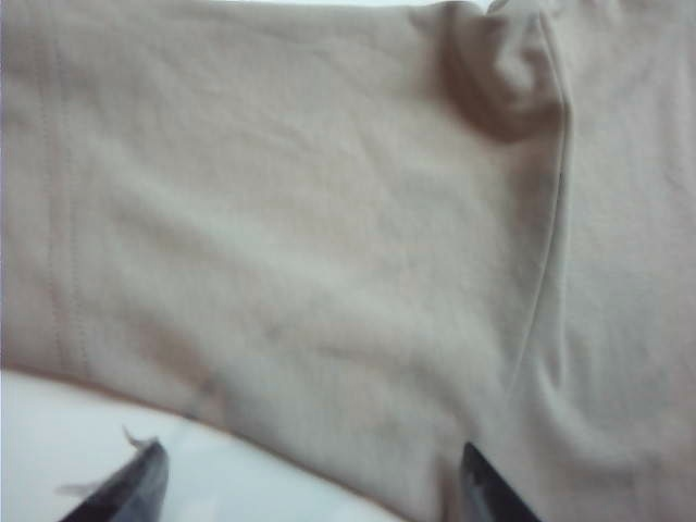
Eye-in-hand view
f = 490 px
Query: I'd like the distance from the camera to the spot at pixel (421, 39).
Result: Maybe 211 millimetres.
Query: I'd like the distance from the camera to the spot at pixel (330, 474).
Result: Maybe 174 millimetres.
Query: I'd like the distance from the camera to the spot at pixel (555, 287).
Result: Maybe 219 millimetres.
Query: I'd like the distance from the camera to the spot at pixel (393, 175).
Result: Maybe 200 millimetres.
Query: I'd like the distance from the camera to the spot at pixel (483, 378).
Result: Maybe 200 millimetres.
